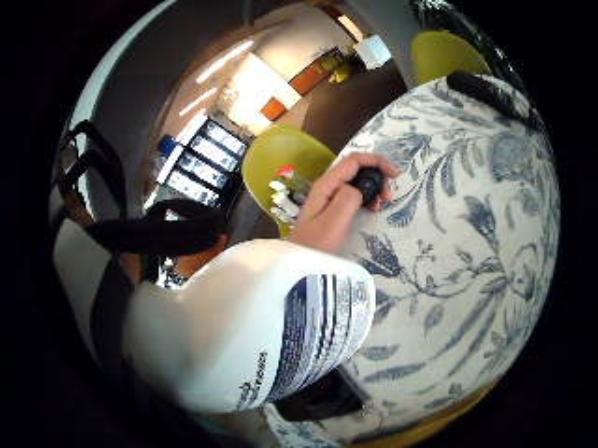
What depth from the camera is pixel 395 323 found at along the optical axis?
83 mm

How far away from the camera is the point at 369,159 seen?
0.446 feet

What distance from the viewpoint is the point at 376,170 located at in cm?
13.9

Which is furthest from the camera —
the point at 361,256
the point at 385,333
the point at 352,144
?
the point at 352,144

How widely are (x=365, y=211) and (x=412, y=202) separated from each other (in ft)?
0.17

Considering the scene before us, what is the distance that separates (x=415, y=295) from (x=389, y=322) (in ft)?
0.10

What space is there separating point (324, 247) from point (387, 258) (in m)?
0.06

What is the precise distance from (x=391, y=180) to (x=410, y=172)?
2.3cm

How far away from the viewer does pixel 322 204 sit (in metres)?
0.14

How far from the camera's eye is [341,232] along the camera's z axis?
0.12 m

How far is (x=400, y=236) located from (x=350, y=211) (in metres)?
0.05

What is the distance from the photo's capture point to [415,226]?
10.6 cm

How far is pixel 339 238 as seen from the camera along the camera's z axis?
0.12 metres

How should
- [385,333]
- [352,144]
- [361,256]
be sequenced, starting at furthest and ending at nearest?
1. [352,144]
2. [361,256]
3. [385,333]

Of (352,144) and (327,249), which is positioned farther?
(352,144)

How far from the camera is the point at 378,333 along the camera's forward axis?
3.43 inches

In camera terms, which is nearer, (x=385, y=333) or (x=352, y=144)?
(x=385, y=333)

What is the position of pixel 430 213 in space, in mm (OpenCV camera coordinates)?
(114, -2, 98)

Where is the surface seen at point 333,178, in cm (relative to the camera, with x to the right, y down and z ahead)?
(3.0, -3.7, 13.5)

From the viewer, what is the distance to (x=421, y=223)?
4.06 inches

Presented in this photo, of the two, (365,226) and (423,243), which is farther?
(365,226)

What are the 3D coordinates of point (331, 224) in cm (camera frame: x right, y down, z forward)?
(2.4, 0.8, 11.9)
